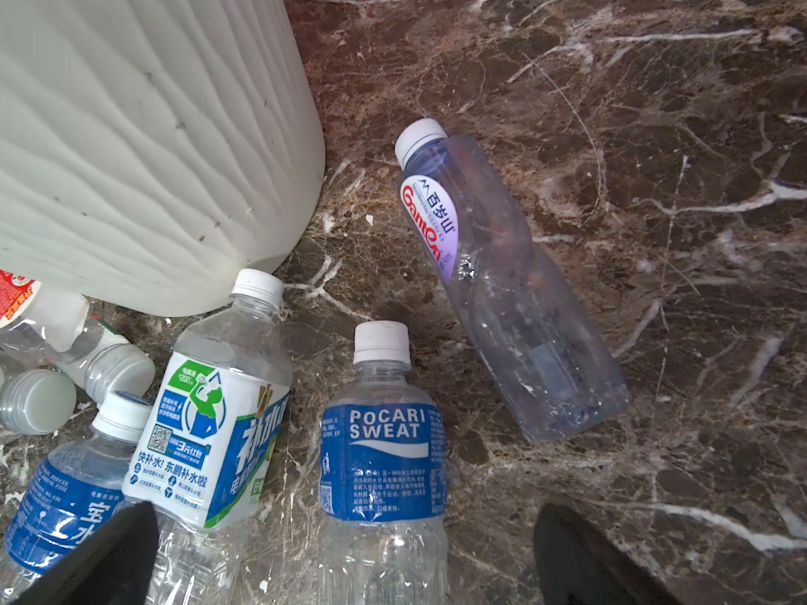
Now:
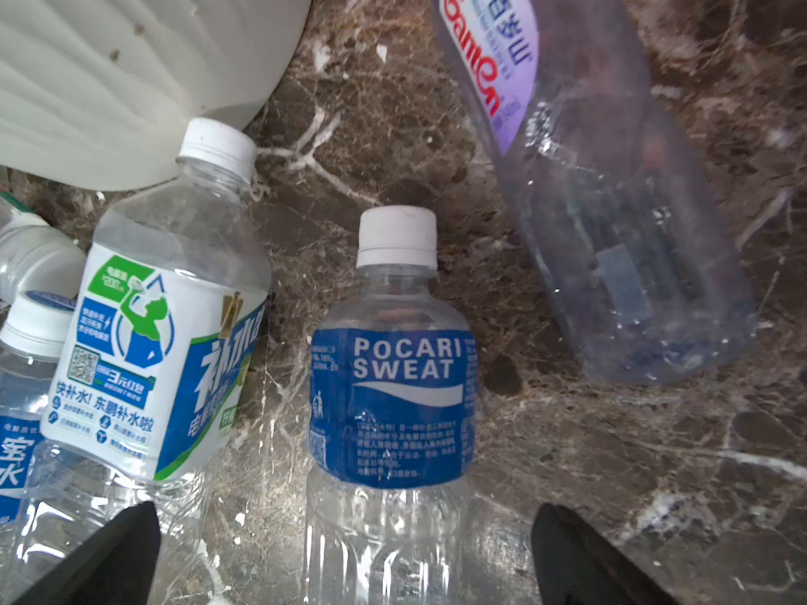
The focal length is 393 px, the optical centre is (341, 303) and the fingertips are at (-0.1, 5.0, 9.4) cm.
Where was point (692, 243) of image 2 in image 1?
[571, 338]
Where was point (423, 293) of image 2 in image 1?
[401, 380]
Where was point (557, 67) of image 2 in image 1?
[470, 234]
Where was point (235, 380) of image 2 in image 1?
[264, 456]
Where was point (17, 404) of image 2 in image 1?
[101, 476]
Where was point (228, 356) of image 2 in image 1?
[261, 433]
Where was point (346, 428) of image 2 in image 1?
[346, 477]
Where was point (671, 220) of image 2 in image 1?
[553, 324]
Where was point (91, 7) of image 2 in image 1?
[193, 216]
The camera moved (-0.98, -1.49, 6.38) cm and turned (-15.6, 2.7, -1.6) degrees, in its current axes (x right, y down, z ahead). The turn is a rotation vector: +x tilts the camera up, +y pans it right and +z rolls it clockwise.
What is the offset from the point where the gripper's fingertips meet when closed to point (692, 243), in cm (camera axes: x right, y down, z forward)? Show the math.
Match in image 1: (571, 338)
Lens distortion: small
Without the rotation = (571, 338) rotated by (15.6, -2.7, 1.6) degrees = (549, 237)
Shift in x = 549 - 692 = -143 px
Pixels from centre = 549 - 341 = 208 px
Depth = (focal length · move right - pixels from centre · move ahead) / shift = (393 · (-0.98) - 208 · 6.38) / (-143) = (-385.14 - 1327.04) / (-143) = -1712.18 / (-143) = 12.0 cm
Right of the camera = (x - centre x) · depth / focal length = (692 - 341) · 12.0 / 393 = 10.7 cm
Down from the camera = (y - centre y) · depth / focal length = (243 - 303) · 12.0 / 393 = -1.8 cm
From the fingertips = (right, down, depth) - fingertips = (10.7, -1.8, 12.0) - (-0.1, 5.0, 9.4) = (10.8, -6.8, 2.6) cm
Between the fingers? no
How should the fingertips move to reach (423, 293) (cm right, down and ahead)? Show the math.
Match in image 1: (401, 380)
Lens distortion: small
Without the rotation = (401, 380) rotated by (15.6, -2.7, 1.6) degrees = (381, 273)
Shift in x = 381 - 423 = -42 px
Pixels from centre = 381 - 341 = 40 px
Depth = (focal length · move right - pixels from centre · move ahead) / shift = (393 · (-0.98) - 40 · 6.38) / (-42) = (-385.14 - 255.2) / (-42) = -640.34 / (-42) = 15.2 cm
Right of the camera = (x - centre x) · depth / focal length = (423 - 341) · 15.2 / 393 = 3.2 cm
Down from the camera = (y - centre y) · depth / focal length = (293 - 303) · 15.2 / 393 = -0.4 cm
From the fingertips = (right, down, depth) - fingertips = (3.2, -0.4, 15.2) - (-0.1, 5.0, 9.4) = (3.3, -5.4, 5.8) cm
Between the fingers? no
